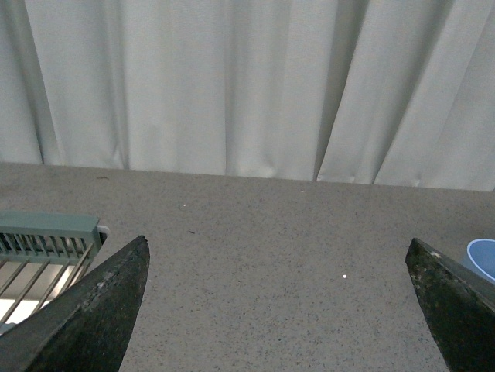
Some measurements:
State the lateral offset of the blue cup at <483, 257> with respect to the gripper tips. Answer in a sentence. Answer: Centering the tool tip on the blue cup at <483, 257> calls for a sideways translation of 28.8 cm to the right.
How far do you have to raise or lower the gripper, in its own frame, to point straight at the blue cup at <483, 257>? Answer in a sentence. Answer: The up/down offset of the blue cup at <483, 257> from the tool axis, in the gripper frame, is 19.5 cm down.
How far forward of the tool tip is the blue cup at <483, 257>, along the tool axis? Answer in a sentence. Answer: The axial distance from the jaws to the blue cup at <483, 257> is 21.3 cm.
